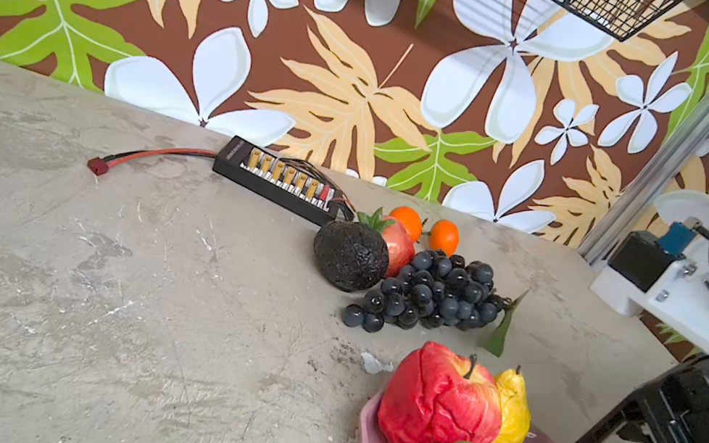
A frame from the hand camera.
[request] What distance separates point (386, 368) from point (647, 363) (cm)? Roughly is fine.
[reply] 44 cm
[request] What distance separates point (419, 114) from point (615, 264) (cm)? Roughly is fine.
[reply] 42 cm
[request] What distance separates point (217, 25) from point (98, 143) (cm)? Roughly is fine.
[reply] 20 cm
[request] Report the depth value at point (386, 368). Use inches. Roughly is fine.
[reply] 15 in
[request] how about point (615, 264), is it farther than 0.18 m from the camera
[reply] yes
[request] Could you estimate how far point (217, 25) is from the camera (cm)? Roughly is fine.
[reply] 57 cm
